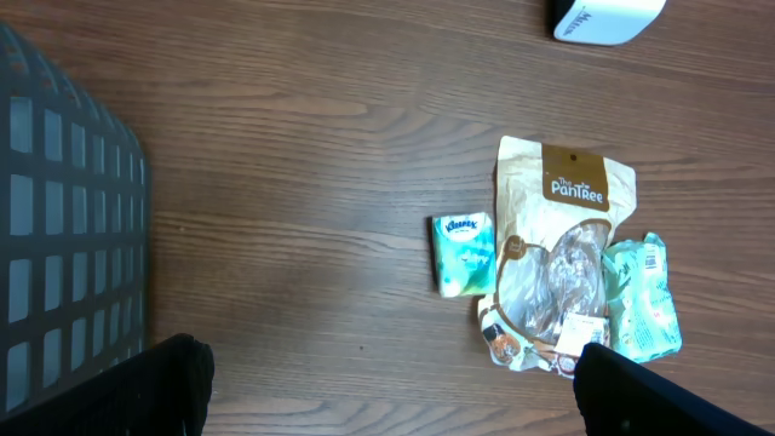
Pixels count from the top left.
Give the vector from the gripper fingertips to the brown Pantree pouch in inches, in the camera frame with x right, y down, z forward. (6.8, -2.3, 11.2)
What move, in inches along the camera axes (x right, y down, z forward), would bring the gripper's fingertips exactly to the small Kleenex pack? (2.7, 0.0, 10.4)
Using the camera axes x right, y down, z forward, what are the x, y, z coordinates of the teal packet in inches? (9.8, 3.8, 15.4)
